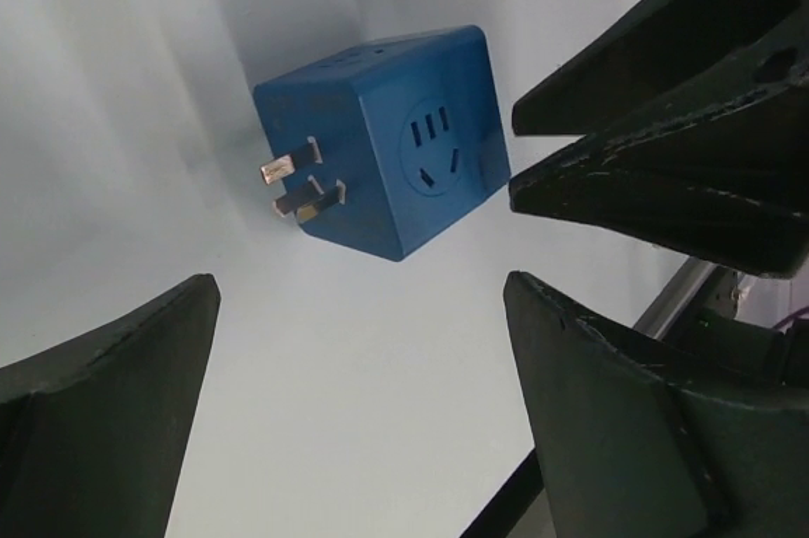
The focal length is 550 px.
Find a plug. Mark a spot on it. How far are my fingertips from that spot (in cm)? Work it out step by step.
Where the fingertips would meet: at (358, 287), depth ~ 14.9 cm
Plug: at (383, 130), depth ~ 15.7 cm
Ahead = object depth - fingertip depth = 15.7 - 14.9 = 0.8 cm
Right of the fingertips ~ 0.7 cm
Down from the fingertips ~ -4.4 cm
Distance = sqrt(ahead**2 + right**2 + down**2) = sqrt(0.8**2 + 0.7**2 + (-4.4)**2) = 4.5 cm
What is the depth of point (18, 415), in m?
0.07
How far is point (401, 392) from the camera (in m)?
0.26
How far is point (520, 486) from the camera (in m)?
0.35
